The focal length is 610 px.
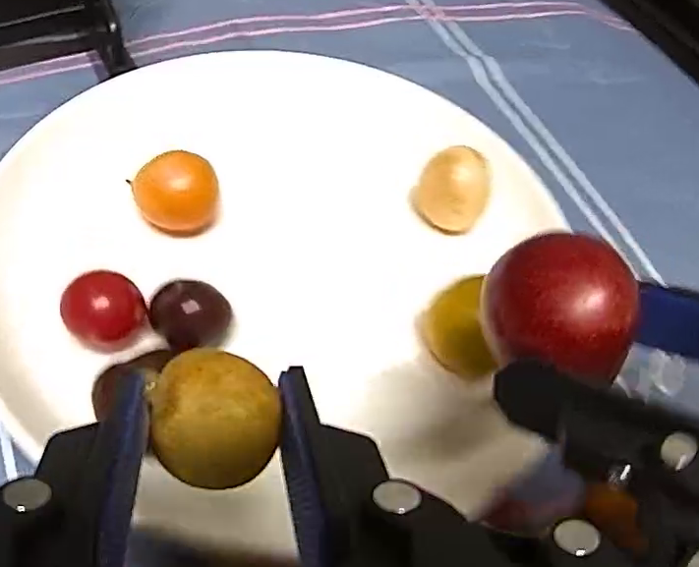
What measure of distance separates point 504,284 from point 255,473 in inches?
2.73

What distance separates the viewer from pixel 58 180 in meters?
0.245

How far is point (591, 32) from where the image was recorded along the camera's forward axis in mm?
431

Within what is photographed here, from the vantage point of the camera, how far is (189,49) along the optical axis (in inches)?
13.33

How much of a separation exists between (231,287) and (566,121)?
0.777ft

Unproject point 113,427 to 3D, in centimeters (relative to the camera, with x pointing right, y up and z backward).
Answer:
(-3.9, -2.5, -9.5)

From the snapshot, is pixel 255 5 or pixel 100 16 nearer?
pixel 100 16

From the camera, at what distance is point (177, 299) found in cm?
20.4

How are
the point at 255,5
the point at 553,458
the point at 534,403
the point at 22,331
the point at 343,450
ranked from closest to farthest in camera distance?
the point at 343,450
the point at 534,403
the point at 22,331
the point at 553,458
the point at 255,5

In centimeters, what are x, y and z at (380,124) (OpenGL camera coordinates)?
(1.8, 8.2, -30.8)

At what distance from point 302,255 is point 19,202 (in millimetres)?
126

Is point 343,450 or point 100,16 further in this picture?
point 100,16

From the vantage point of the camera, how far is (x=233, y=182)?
0.280 m

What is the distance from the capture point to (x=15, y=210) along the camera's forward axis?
0.225 metres

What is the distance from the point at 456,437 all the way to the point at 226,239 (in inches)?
5.08

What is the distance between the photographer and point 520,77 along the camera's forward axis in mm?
369

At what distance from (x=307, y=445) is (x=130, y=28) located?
340 millimetres

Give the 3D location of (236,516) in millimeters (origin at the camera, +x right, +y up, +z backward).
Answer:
(-33, -74, -179)

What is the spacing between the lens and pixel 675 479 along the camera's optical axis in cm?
8.9

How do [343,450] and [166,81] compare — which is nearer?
[343,450]

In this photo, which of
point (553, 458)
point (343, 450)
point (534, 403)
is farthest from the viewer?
point (553, 458)

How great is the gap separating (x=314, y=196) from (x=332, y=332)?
0.247ft

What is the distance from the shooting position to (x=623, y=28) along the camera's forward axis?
47.2cm
